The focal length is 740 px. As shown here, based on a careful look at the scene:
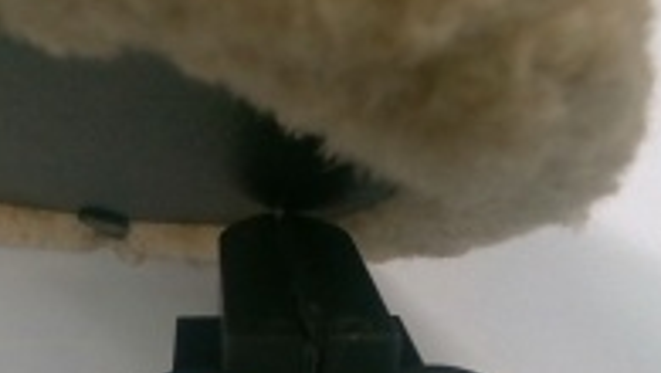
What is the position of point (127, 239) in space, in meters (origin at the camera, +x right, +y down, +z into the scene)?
(-0.038, 0.010, 0.133)

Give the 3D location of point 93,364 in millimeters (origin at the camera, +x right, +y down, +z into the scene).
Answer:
(-44, 33, 130)

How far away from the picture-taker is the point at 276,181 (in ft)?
0.31

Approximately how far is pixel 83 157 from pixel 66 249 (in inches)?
1.94

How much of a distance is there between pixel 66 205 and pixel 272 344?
0.07 m

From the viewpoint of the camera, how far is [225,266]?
3.48 inches

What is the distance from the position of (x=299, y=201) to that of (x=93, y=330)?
56 mm

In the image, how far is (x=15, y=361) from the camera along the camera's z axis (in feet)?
0.42

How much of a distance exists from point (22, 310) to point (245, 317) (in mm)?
76

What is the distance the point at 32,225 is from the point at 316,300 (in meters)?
0.08

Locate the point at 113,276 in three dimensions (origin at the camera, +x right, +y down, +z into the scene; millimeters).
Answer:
(-40, 17, 131)

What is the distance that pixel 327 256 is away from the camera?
90 mm

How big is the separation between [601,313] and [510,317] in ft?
0.06

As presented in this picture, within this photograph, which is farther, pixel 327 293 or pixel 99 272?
pixel 99 272

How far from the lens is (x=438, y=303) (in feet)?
0.48

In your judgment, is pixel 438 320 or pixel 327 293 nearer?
pixel 327 293

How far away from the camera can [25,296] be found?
0.13m

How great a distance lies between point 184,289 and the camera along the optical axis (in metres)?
0.13

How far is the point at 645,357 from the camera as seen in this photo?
0.15 m

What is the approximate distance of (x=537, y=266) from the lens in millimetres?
153
